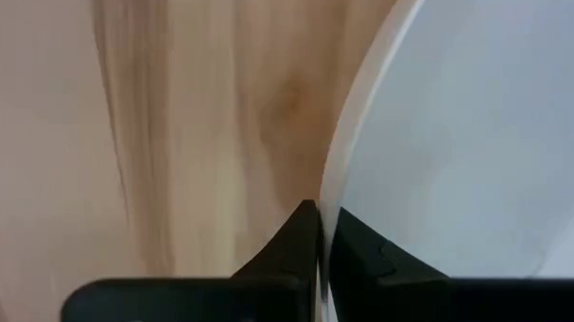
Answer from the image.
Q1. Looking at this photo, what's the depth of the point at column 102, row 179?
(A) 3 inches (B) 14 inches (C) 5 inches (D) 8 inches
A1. C

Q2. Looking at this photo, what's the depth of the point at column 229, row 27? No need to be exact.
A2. 5 inches.

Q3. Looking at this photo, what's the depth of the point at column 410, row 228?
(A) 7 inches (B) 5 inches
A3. B

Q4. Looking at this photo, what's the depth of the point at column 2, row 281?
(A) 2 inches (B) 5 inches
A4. B

